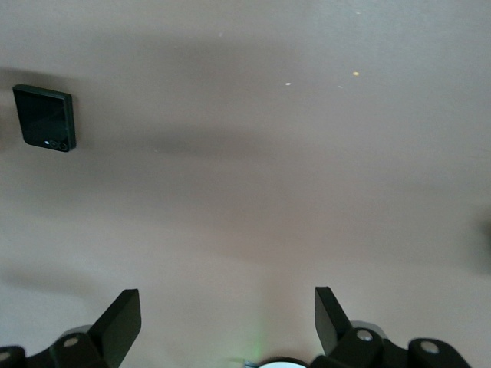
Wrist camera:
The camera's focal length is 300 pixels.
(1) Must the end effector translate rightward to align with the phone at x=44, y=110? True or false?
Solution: False
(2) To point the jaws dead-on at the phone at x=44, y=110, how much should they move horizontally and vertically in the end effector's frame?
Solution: You'd move 262 mm to the left and 133 mm up.
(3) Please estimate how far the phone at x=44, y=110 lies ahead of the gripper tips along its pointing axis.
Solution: That'd be 256 mm.
